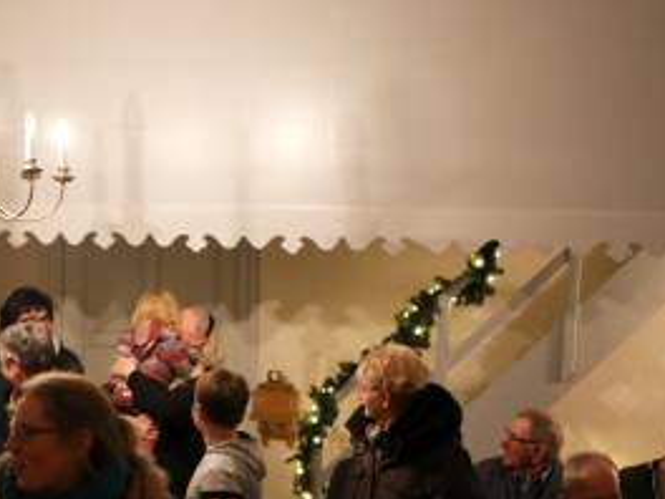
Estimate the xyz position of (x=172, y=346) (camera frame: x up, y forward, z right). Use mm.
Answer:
(-469, 6738, -774)

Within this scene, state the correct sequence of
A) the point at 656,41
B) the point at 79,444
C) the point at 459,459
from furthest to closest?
1. the point at 656,41
2. the point at 459,459
3. the point at 79,444

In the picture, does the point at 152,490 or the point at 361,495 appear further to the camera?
the point at 361,495

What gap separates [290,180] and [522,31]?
1338 mm

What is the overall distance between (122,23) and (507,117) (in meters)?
2.06

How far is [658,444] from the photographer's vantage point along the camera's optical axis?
10.1 m

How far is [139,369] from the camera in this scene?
660 centimetres

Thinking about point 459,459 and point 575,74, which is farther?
point 575,74

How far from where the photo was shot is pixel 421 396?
16.7 ft

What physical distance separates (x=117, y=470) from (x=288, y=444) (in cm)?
713

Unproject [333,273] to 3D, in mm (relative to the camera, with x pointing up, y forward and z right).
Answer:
(-185, 10749, 7)

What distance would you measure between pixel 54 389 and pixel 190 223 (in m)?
3.95

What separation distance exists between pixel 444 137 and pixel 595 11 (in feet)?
2.95

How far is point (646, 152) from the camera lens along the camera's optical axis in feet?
21.8

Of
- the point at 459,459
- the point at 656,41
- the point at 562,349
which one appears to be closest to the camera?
the point at 459,459

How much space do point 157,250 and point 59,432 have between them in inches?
304

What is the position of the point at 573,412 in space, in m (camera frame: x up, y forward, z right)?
(-1.18, 10.24, 1.73)

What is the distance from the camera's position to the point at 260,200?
7.16 meters

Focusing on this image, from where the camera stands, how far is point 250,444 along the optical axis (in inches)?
199

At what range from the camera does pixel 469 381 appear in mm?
10516

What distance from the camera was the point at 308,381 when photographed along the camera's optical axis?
35.4 feet

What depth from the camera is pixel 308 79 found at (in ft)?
23.2

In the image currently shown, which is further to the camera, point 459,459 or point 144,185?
point 144,185
